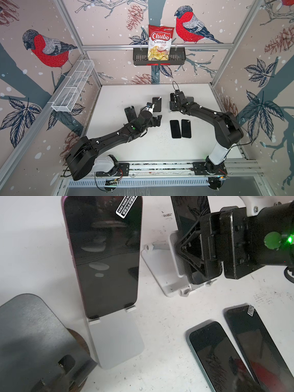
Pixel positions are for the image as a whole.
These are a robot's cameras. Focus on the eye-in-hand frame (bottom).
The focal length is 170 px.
The sticker at 128,200 sits on which side of the fingers, left or right? -> left
How far forward until the jaws are level with the sticker at 128,200? (in m) Leave out the unit. -> 0.110
